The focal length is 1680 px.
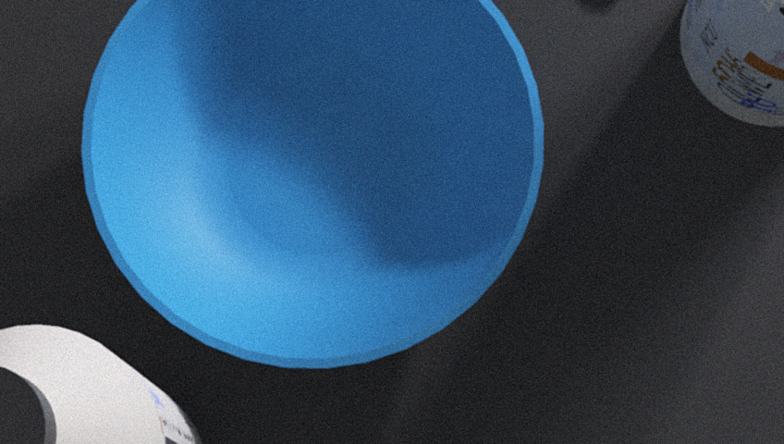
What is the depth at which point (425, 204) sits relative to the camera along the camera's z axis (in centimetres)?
56.5

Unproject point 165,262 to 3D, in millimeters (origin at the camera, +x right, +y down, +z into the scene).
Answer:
(-73, 13, 541)

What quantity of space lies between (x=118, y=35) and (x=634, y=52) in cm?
17.7

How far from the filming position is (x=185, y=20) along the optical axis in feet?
1.82

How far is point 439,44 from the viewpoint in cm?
56.2

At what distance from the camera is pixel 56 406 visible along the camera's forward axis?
397 millimetres

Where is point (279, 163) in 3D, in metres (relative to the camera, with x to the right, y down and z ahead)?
(-0.038, -0.020, 0.568)

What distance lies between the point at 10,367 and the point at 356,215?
18.4 cm

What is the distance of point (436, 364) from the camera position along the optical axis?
1.832ft

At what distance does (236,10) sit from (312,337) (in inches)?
4.51

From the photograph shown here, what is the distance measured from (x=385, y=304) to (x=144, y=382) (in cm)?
11.2

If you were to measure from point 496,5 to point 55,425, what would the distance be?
260mm

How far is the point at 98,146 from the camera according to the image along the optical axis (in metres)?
0.54

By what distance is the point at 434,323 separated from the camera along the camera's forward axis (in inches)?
20.47

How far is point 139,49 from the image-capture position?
21.55 inches

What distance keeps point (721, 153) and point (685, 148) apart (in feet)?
0.04

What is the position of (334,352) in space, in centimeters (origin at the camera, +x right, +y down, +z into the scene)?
(-1.8, 4.1, 52.2)

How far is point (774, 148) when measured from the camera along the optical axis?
574mm
